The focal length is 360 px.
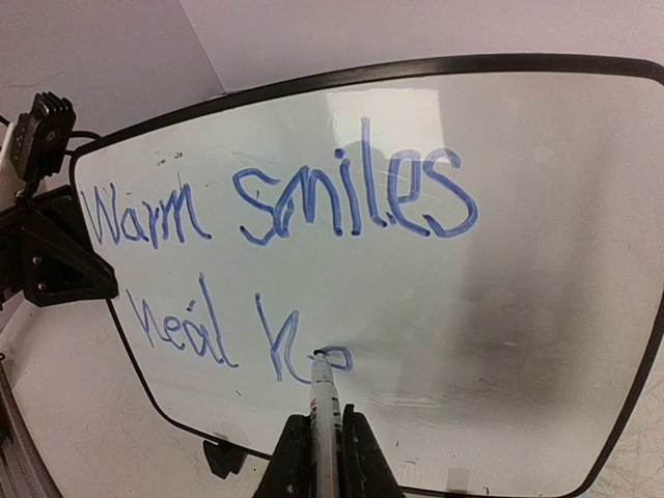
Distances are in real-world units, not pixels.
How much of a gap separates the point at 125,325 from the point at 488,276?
0.720ft

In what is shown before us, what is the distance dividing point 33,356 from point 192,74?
26.59 inches

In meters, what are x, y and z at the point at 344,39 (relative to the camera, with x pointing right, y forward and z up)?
(0.036, 0.551, 0.373)

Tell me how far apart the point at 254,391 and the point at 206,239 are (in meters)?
0.089

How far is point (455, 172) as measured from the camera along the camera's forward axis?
0.343ft

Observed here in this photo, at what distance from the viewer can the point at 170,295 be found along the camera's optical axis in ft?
0.592

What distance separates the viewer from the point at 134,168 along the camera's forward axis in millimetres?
157

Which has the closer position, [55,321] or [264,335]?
[264,335]

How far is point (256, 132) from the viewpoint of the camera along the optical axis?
0.411 feet

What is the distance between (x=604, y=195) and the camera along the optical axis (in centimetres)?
8.7

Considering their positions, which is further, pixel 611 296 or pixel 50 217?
pixel 50 217

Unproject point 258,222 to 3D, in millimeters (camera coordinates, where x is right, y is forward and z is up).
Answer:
(-26, 141, 12)

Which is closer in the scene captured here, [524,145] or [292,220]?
[524,145]

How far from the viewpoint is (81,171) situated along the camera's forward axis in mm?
176

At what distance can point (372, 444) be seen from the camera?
0.248 ft

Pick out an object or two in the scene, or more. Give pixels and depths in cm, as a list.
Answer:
- marker [324, 399]: 10.6 cm

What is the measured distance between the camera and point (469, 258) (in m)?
0.113

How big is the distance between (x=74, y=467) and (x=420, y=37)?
28.59 inches
